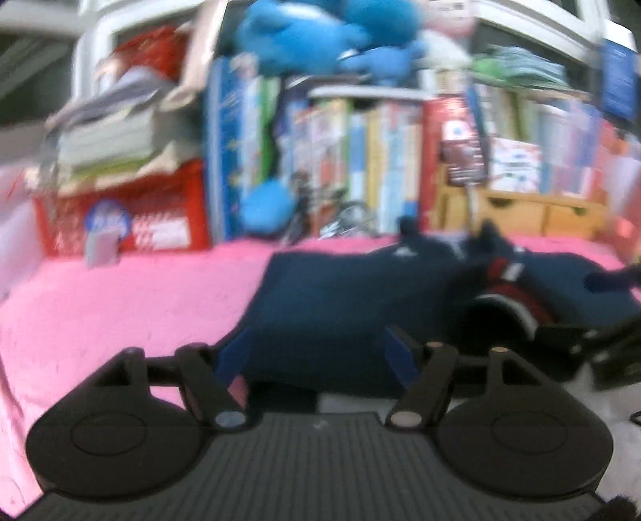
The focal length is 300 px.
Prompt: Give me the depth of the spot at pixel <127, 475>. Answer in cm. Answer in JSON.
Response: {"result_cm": 3.5}

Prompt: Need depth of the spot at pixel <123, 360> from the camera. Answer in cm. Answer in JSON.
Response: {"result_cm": 7.6}

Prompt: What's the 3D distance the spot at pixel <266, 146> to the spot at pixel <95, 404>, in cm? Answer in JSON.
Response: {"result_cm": 41.0}

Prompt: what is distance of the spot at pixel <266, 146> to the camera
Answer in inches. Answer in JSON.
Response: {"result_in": 16.1}

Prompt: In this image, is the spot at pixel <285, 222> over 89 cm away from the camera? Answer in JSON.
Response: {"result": false}

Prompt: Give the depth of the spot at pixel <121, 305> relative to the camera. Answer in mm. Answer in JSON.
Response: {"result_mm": 241}

